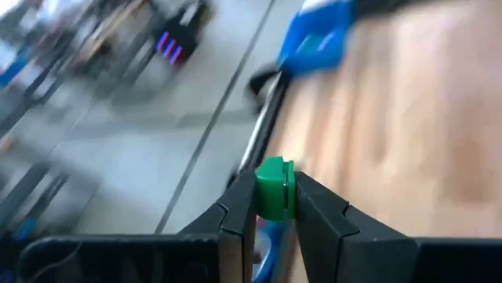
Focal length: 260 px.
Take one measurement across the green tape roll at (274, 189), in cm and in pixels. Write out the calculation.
True size ≈ 2.8 cm
Edges: (275, 157), (275, 221)
Size in pixels = 221 − 157 = 64 px
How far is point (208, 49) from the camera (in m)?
3.301
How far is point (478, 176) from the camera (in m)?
0.258
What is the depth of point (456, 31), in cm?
37.6
